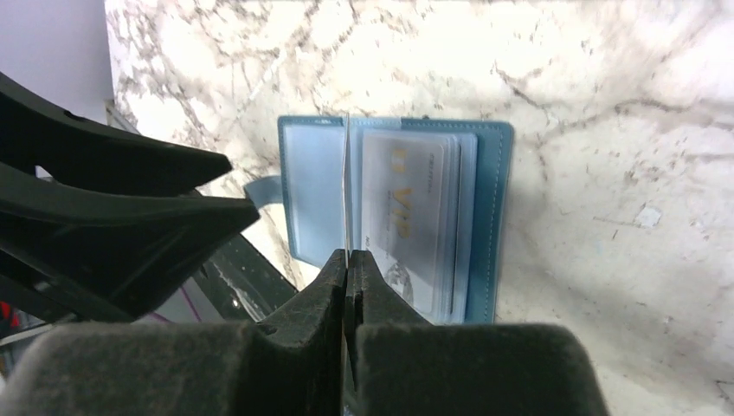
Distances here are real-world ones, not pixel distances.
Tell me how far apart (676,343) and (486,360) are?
0.470 ft

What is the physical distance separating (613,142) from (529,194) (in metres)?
0.036

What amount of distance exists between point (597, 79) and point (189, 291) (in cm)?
51.6

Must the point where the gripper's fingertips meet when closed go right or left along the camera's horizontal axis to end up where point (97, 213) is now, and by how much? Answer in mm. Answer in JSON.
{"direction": "left", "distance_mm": 98}

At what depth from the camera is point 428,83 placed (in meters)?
0.182

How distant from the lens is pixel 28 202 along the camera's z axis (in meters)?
0.124

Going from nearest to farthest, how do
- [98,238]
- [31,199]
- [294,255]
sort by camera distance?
[31,199]
[98,238]
[294,255]

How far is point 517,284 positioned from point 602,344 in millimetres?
39

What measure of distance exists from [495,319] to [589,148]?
89 mm

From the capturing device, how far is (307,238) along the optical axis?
0.271 m

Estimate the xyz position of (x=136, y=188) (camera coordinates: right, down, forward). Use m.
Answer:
(-0.130, -0.012, 0.207)

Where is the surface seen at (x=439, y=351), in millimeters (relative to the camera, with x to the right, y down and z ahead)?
(6, 12, 32)

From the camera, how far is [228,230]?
0.198m

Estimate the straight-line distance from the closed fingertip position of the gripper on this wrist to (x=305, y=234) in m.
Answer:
0.130

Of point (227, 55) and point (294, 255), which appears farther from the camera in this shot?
point (227, 55)

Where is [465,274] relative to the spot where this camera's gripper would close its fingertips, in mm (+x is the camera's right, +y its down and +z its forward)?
(53, 13, 34)

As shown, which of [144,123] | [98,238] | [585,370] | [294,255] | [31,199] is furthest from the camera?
[144,123]

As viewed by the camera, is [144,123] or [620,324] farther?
[144,123]

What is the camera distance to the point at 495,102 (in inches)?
6.30

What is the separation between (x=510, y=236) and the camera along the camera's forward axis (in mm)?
167

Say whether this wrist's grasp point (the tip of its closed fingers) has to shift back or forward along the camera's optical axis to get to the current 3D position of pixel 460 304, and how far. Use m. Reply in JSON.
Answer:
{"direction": "forward", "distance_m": 0.039}

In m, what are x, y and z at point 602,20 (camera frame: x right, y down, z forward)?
(0.080, -0.066, 0.128)

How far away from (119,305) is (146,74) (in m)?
0.397

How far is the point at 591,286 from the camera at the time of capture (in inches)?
5.78

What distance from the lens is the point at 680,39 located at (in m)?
0.115

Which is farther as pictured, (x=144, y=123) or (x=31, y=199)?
(x=144, y=123)

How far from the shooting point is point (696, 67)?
0.114m
